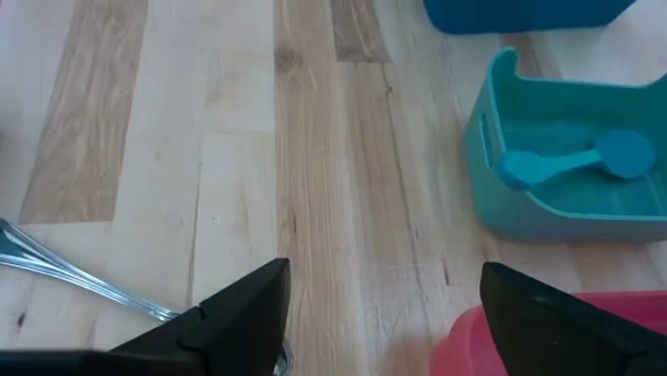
Is the target, the scoop at 574,164, left or right of where the fingers are?
right
Is the scoop at 574,164 beyond where the jaws end up after a 54 millimeters advance along their pointing direction? (Y/N)
Y.
Is the fingertip distance to the metal spoon at 49,270 shorter than 300 millimeters? (Y/N)
Y.
Give the up/down error between the gripper's forward axis and the scoop at 574,164, measured in the wrist camera view. [millimeters] Leave out the unit. Positive means down.
-9
